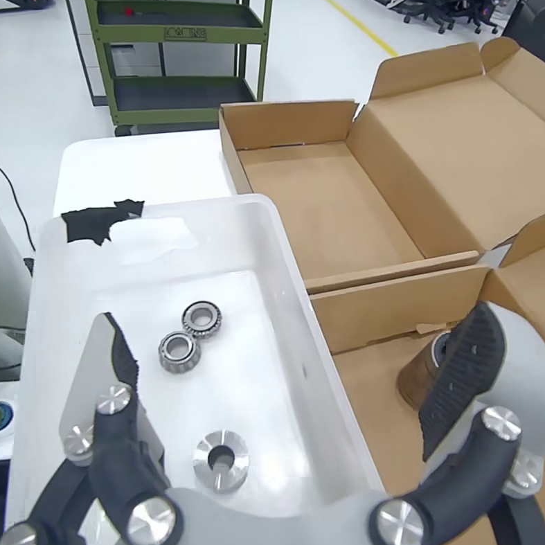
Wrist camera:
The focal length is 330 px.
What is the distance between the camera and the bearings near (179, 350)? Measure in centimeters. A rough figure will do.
31 cm
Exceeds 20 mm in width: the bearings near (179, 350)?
yes
